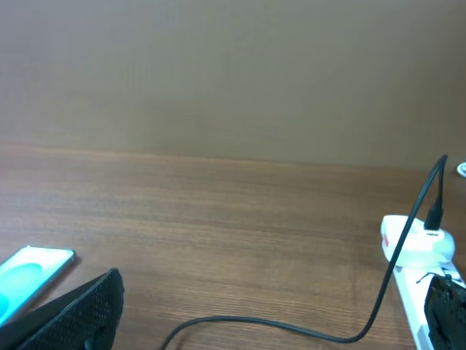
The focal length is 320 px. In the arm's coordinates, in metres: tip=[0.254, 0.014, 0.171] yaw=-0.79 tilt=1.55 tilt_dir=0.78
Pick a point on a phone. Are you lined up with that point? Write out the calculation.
Phone: pixel (3, 293)
Going straight down, the gripper lands: below the image
Offset right in the image ≈ -0.265 m
Offset up in the image ≈ 0.154 m
Image right, in the arm's axes = (cos(yaw), sin(yaw)) = (cos(-0.79), sin(-0.79)) = (0.704, -0.710)
Image up, in the arm's axes = (-sin(yaw), cos(yaw)) = (0.710, 0.704)
Move = offset right × image right + offset up × image up = -0.265 × (0.704, -0.710) + 0.154 × (0.710, 0.704) = (-0.077, 0.297) m
New position = tip + move = (0.254, 0.014) + (-0.077, 0.297) = (0.177, 0.311) m
Length of the move = √((-0.077)² + 0.297²) = 0.307 m
Lined up (within 0.02 m)? 0.307 ≥ 0.02, so no
